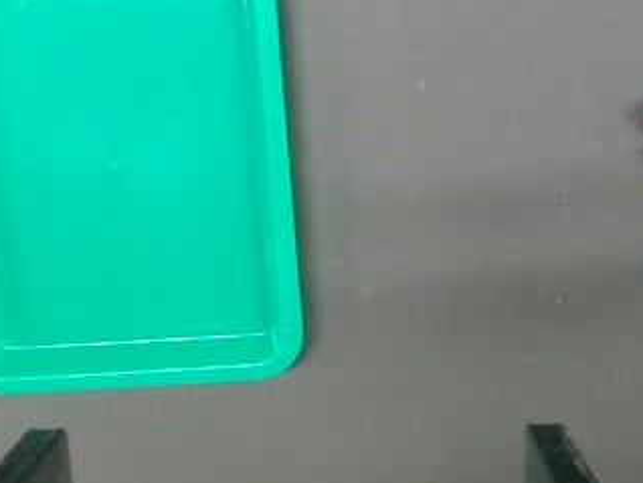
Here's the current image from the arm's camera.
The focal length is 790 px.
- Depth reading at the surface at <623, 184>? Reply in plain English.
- Its depth is about 0.573 meters.
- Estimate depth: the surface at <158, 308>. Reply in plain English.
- The camera is 0.610 meters from the surface at <158, 308>.
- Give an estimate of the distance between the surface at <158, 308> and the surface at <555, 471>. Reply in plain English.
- They're about 0.506 meters apart.
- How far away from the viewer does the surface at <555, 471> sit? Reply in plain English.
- Around 0.131 meters.
